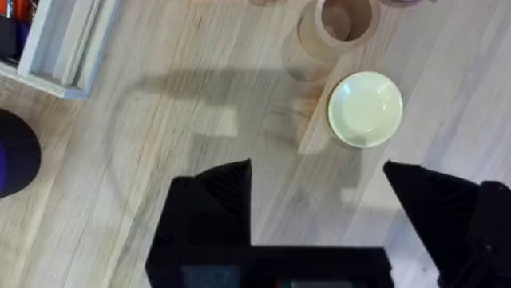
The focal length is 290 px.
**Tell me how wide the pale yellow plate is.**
8.2 cm

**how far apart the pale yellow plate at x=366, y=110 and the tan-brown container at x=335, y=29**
9.1 cm

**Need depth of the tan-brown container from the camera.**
30.0 cm

